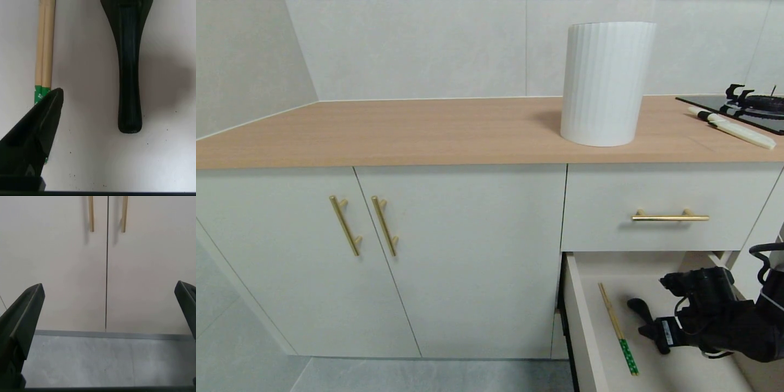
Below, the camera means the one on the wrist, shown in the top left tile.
### How much is the distance from the spoon at pixel [128, 54] to the spot at pixel [90, 116]? Write numbers in words.
seven centimetres

### The spoon at pixel [128, 54] is how far from the camera? Write numbers in words.
fifteen centimetres

### What's the depth to the spot at pixel [90, 116]? Write numbers in words.
eighteen centimetres

